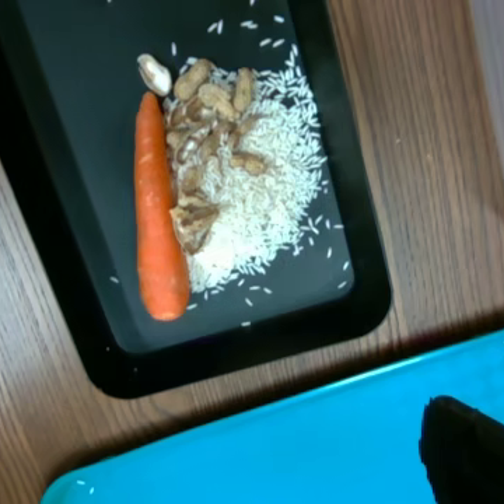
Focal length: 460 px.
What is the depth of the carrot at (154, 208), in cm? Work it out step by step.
Physical size ≈ 13.1 cm
Edges: (142, 99), (168, 320)
Size in the image = √((168 − 142)² + (320 − 99)²) = 223 px
Distance = focal length × physical size / size in the image = 460 × 13.1 / 223 = 27.0 cm
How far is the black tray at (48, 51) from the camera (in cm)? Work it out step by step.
Physical size ≈ 19.3 cm
Edges: (20, 203), (350, 115)
Size in the image = √((350 − 20)² + (203 − 115)²) = 342 px
Distance = focal length × physical size / size in the image = 460 × 19.3 / 342 = 26.0 cm
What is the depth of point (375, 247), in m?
0.264
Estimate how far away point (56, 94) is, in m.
0.273
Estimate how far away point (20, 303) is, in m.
0.307
